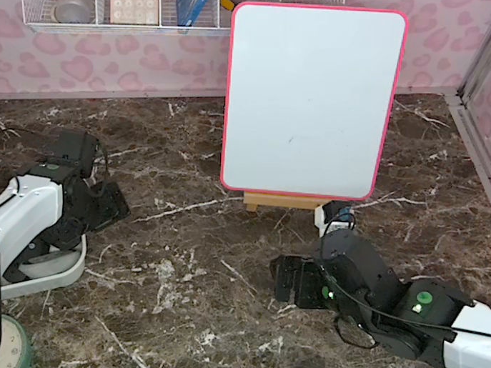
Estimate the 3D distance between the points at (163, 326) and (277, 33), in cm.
52.1
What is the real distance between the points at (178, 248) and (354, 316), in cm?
41.2
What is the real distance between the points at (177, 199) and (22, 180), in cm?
43.9
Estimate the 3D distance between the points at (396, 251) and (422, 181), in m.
0.18
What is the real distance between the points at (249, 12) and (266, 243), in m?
0.42
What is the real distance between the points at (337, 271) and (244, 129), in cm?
38.7
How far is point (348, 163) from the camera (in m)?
0.96
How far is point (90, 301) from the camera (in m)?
0.92
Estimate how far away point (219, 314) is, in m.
0.91
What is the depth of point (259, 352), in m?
0.87
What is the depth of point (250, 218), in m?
1.02
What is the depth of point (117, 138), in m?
1.16
